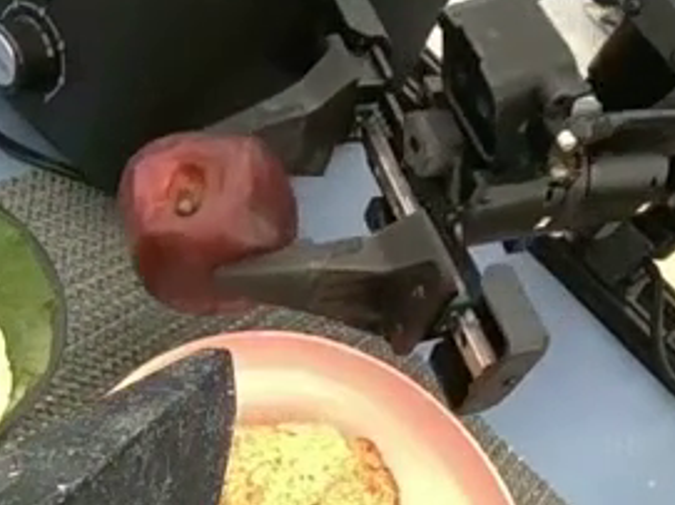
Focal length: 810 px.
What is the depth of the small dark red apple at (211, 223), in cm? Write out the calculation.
True size ≈ 6.3 cm
Opposite edges: (189, 133), (233, 310)
Size in the image = √((233 − 189)² + (310 − 133)²) = 182 px
Distance = focal length × true size / size in the image = 810 × 6.3 / 182 = 28.0 cm
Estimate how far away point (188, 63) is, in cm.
32.2
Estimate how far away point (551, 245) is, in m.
0.54
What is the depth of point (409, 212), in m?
0.31
